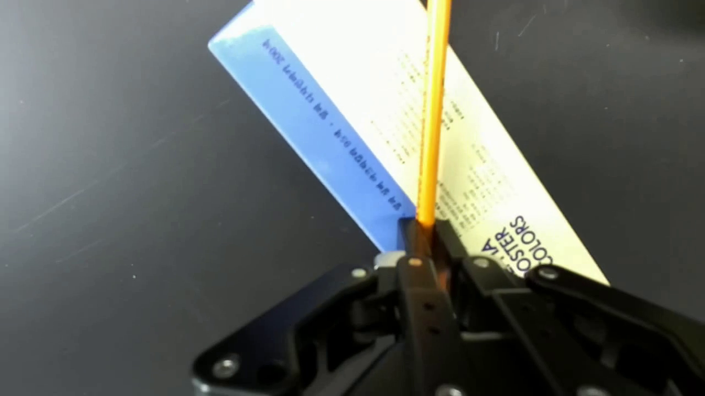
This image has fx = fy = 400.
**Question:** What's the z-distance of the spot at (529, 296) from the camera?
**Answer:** Roughly 0.102 meters

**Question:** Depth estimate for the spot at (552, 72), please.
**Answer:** Roughly 0.200 meters

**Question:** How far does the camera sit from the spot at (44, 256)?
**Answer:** Roughly 0.229 meters

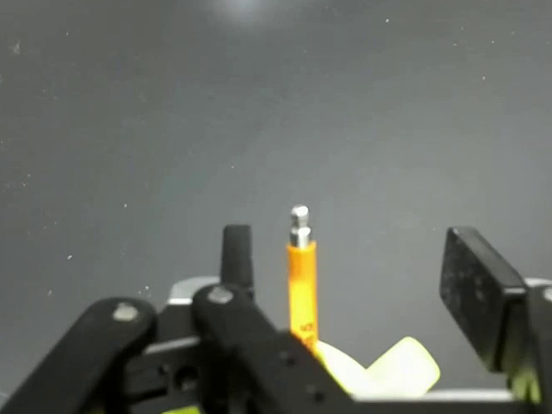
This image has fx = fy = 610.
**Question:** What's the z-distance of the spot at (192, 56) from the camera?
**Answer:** Roughly 0.374 meters

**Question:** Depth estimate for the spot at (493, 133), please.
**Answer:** Roughly 0.375 meters

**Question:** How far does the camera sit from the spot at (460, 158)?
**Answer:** Roughly 0.362 meters

